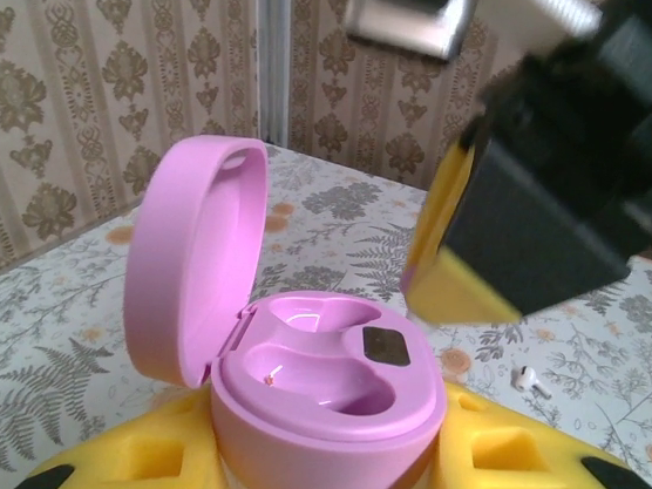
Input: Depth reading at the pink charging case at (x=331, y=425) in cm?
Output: 6.0 cm
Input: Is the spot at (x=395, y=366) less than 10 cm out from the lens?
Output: yep
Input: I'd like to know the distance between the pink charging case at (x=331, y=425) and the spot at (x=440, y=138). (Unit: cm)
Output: 70.1 cm
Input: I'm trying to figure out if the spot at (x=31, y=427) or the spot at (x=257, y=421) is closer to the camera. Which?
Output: the spot at (x=257, y=421)
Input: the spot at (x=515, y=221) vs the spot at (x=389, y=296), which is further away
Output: the spot at (x=389, y=296)
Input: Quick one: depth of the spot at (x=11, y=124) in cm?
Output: 47.0 cm
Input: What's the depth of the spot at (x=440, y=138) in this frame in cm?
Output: 71.2 cm
